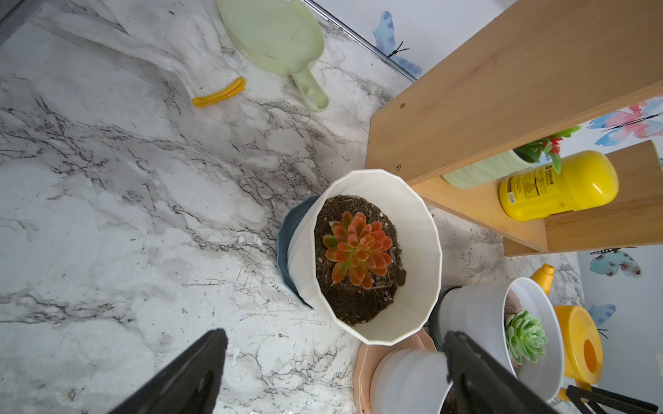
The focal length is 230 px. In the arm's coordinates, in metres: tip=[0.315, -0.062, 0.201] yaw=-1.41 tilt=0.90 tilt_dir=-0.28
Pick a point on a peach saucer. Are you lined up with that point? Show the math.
Peach saucer: pixel (371, 354)
Spot straight below the gripper: (254, 311)
Offset right in the image ≈ 0.150 m
Offset up in the image ≈ -0.054 m
Image right, in the arm's axes = (cos(yaw), sin(yaw)) = (cos(-1.41), sin(-1.41)) = (0.160, -0.987)
Image up, in the arm's axes = (-sin(yaw), cos(yaw)) = (0.987, 0.160)
Move = offset right × image right + offset up × image up = 0.150 × (0.160, -0.987) + (-0.054) × (0.987, 0.160) = (-0.029, -0.157) m
New position = tip + move = (0.315, -0.062) + (-0.029, -0.157) = (0.286, -0.219) m
Distance to move = √((-0.029)² + (-0.157)²) = 0.160 m
Lined up (within 0.02 m)? 0.160 ≥ 0.02, so no
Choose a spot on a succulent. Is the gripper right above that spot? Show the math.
Succulent: pixel (357, 245)
Spot straight below the gripper: (254, 311)
Offset right in the image ≈ 0.065 m
Offset up in the image ≈ 0.055 m
Image right, in the arm's axes = (cos(yaw), sin(yaw)) = (cos(-1.41), sin(-1.41)) = (0.160, -0.987)
Image up, in the arm's axes = (-sin(yaw), cos(yaw)) = (0.987, 0.160)
Move = offset right × image right + offset up × image up = 0.065 × (0.160, -0.987) + 0.055 × (0.987, 0.160) = (0.065, -0.055) m
New position = tip + move = (0.315, -0.062) + (0.065, -0.055) = (0.380, -0.117) m
Distance to move = √(0.065² + (-0.055)²) = 0.085 m
Lined up (within 0.02 m)? 0.085 ≥ 0.02, so no
